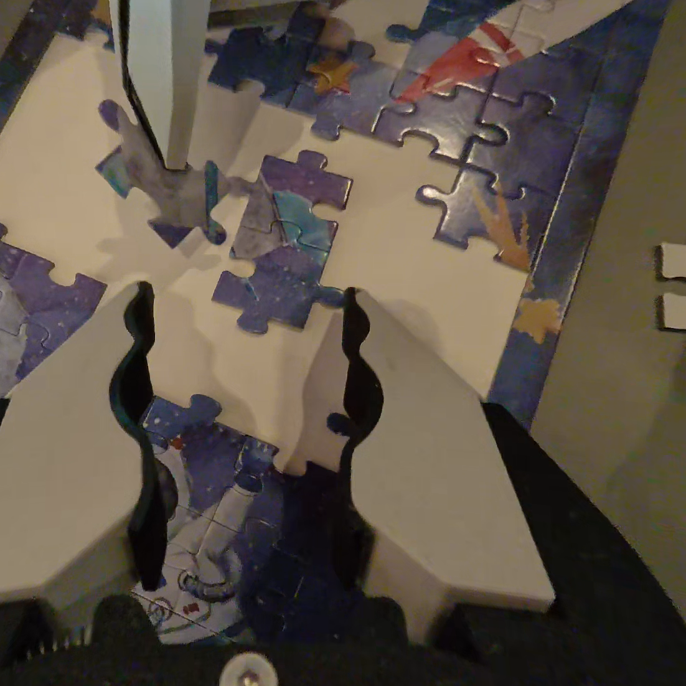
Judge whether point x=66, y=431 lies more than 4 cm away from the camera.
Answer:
Yes.
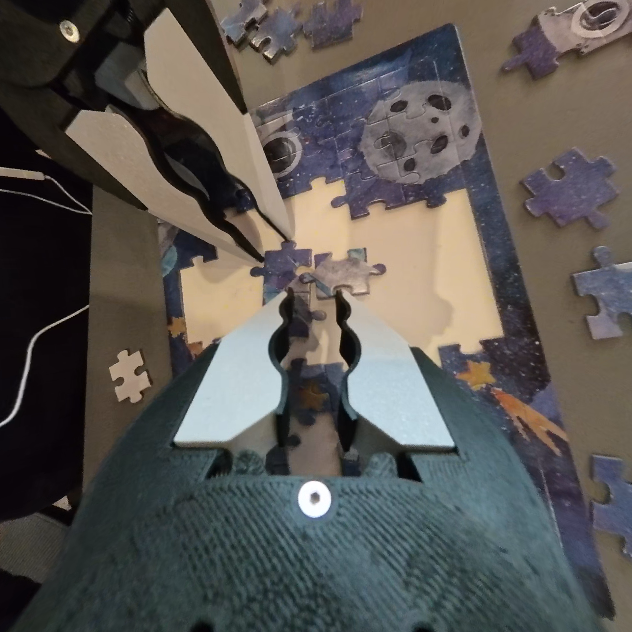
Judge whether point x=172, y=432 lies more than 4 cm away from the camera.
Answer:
Yes.
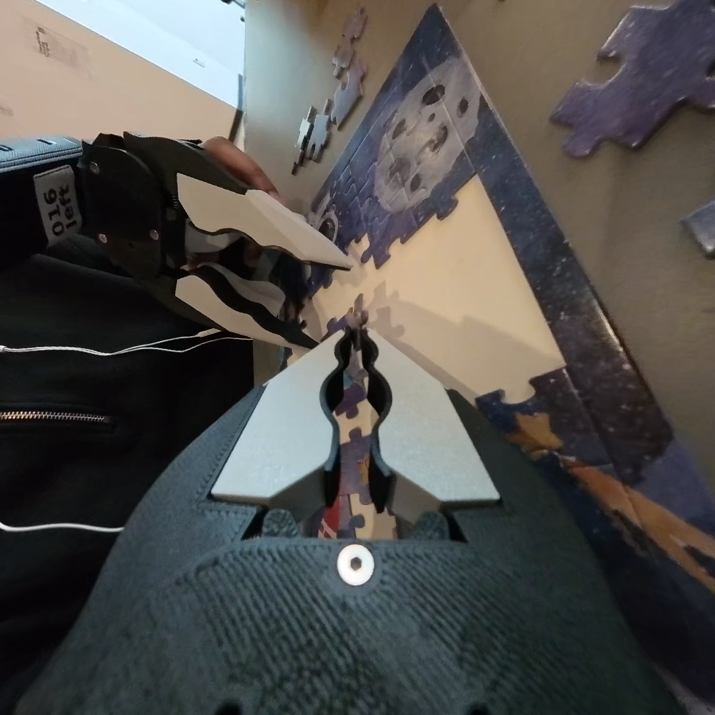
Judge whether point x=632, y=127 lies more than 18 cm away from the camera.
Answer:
No.
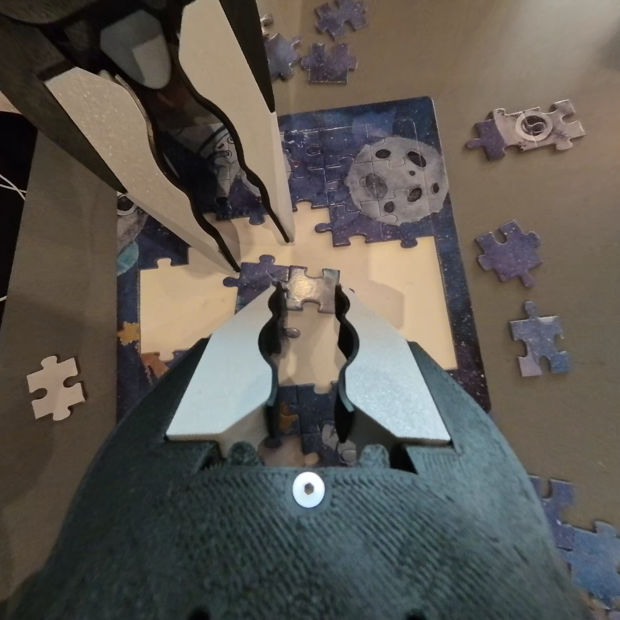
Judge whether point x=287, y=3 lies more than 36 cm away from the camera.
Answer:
No.
